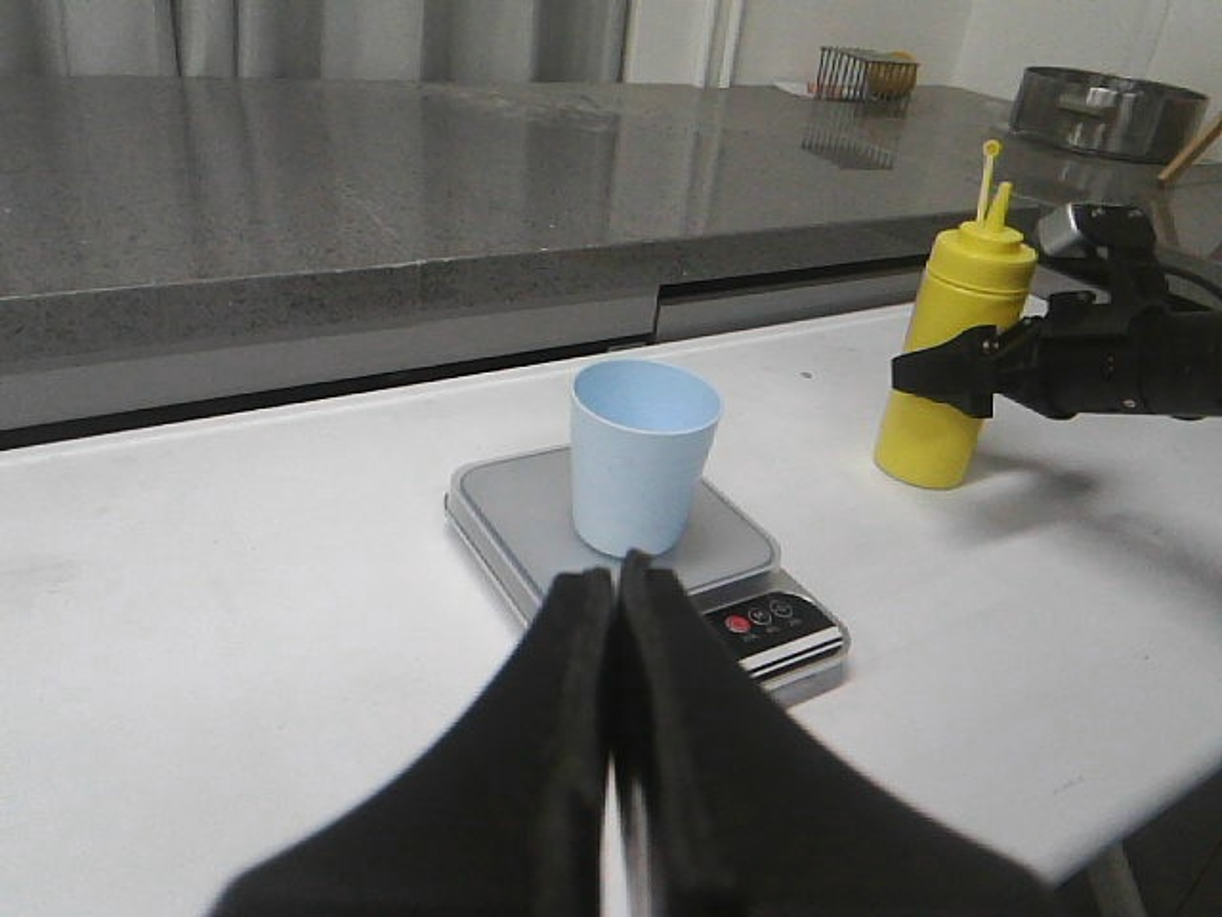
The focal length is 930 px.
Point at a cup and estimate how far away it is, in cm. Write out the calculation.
Pixel: (646, 415)
Edge pixels: (571, 458), (705, 458)
Apparent size = 705 - 571 = 134 px
Real size: about 6.5 cm
Distance from the camera = focal length * real size / apparent size = 930 * 6.5 / 134 = 45.1 cm
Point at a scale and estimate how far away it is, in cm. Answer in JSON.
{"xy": [506, 505], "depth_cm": 50.1}
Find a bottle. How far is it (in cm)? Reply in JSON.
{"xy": [982, 266], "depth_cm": 56.0}
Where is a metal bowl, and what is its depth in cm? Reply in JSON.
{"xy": [1110, 115], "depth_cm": 125.2}
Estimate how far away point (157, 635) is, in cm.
44.0
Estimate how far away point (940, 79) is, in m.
1.726
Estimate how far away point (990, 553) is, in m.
0.578
